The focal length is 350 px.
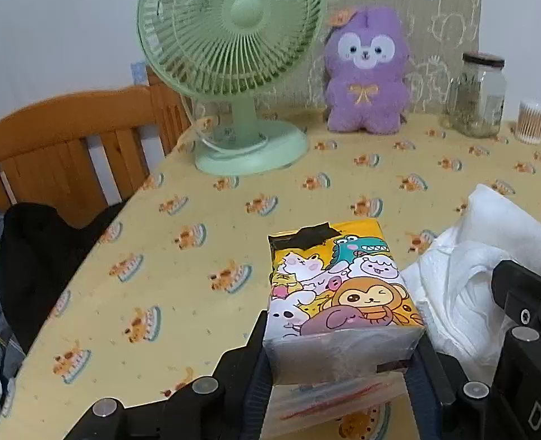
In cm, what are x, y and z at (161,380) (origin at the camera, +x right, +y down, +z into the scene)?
(-8.3, 11.3, 22.3)

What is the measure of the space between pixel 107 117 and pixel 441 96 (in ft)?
2.263

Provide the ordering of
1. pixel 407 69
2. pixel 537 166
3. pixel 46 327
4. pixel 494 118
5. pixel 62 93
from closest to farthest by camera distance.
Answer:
pixel 46 327 → pixel 537 166 → pixel 494 118 → pixel 407 69 → pixel 62 93

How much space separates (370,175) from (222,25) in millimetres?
253

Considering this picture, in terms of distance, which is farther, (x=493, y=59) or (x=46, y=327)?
(x=493, y=59)

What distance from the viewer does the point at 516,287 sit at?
9.5cm

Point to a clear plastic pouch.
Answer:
(334,404)

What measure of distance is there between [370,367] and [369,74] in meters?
0.490

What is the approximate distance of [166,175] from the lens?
49.5 cm

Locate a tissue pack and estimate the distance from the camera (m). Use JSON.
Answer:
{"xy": [343, 295], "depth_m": 0.106}

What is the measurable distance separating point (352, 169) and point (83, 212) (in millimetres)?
743

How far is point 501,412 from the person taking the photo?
0.170 feet

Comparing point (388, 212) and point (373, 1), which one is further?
point (373, 1)

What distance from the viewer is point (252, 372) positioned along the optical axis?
8.4 cm

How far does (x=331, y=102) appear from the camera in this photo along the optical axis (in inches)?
20.97

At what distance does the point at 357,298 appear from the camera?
4.07 inches

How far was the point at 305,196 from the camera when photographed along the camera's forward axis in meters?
0.396

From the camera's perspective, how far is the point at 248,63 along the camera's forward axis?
350 millimetres

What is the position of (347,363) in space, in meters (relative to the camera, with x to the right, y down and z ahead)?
(0.022, 0.043, 0.094)
